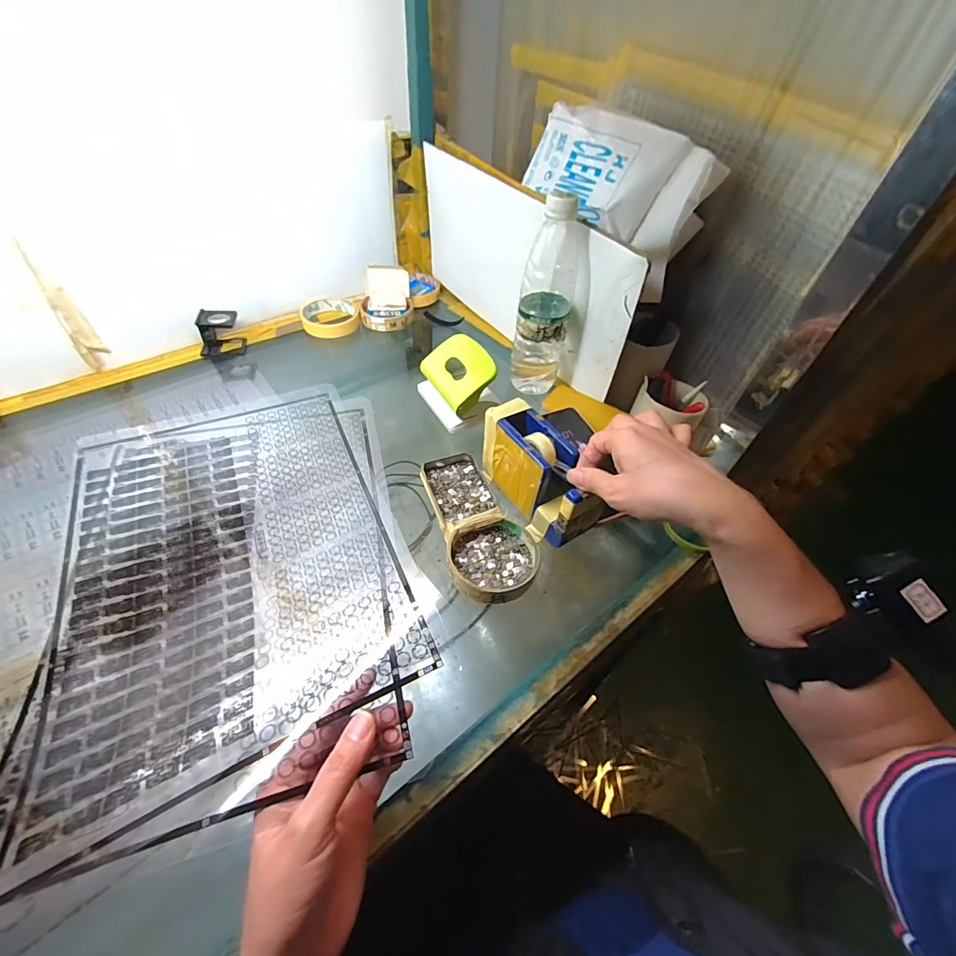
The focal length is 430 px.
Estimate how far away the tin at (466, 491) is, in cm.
44.5
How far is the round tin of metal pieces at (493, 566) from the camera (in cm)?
39.2
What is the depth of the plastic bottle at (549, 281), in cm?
52.2
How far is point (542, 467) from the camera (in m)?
0.401
